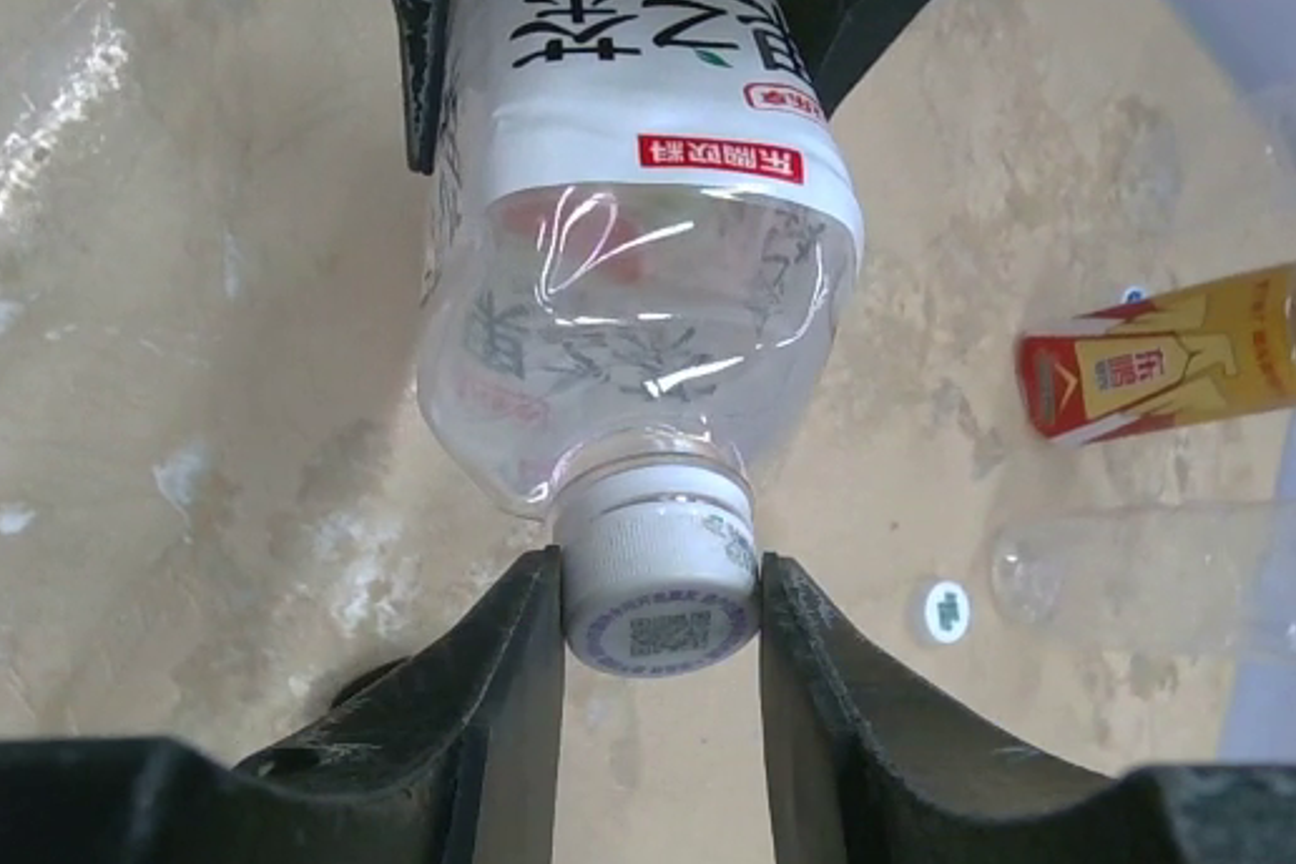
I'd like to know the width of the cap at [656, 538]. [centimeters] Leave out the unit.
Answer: 2.8
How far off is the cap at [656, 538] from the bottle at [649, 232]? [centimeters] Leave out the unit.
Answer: 4.8
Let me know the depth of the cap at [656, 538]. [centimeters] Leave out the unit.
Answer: 14.0
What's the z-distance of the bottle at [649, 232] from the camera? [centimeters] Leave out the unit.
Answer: 15.2
